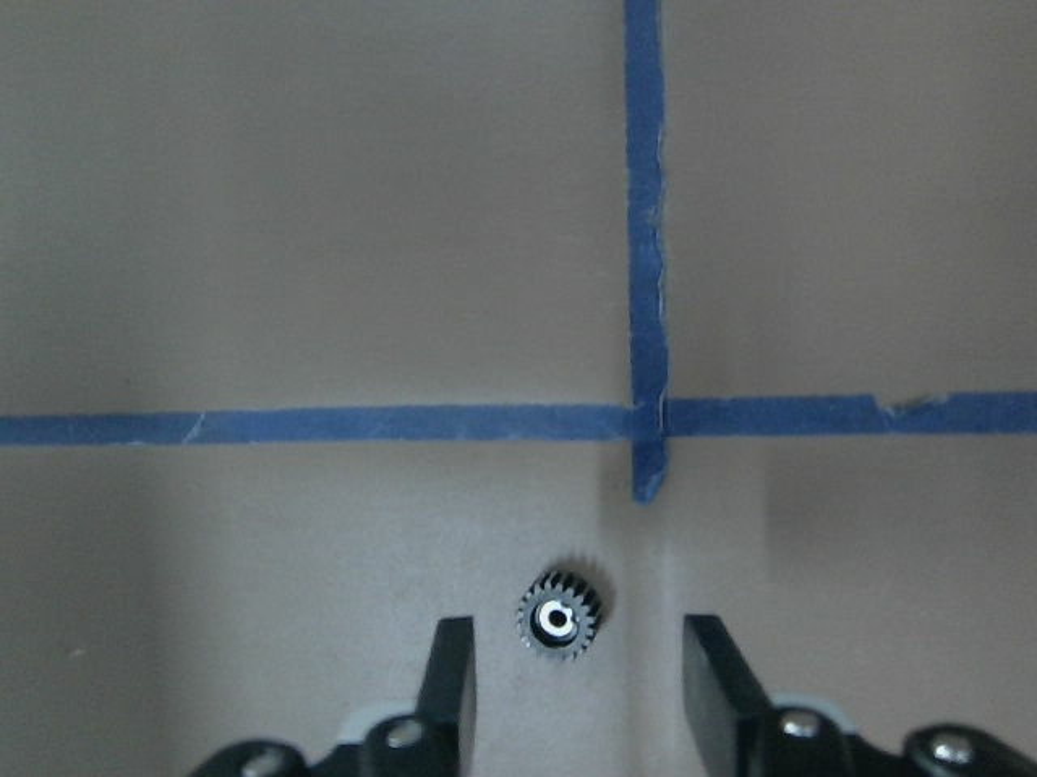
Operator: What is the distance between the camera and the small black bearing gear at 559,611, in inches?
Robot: The small black bearing gear at 559,611 sits about 8.1in away.
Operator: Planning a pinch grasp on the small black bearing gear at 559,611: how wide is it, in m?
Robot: About 0.021m, judging by the image.
